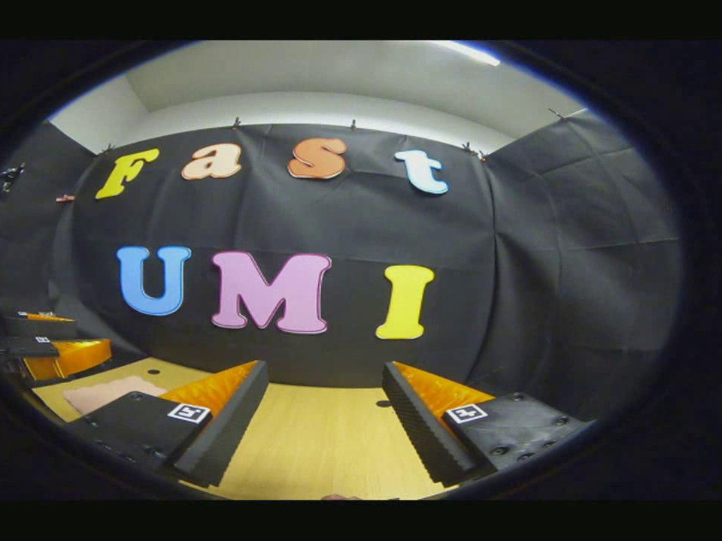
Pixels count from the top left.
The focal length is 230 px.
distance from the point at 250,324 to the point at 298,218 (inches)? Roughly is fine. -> 17 inches
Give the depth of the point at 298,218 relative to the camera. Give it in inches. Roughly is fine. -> 27 inches
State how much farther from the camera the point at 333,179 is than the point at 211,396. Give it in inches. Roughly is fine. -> 25 inches
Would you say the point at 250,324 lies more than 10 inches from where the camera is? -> Yes
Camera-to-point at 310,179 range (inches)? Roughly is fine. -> 28 inches
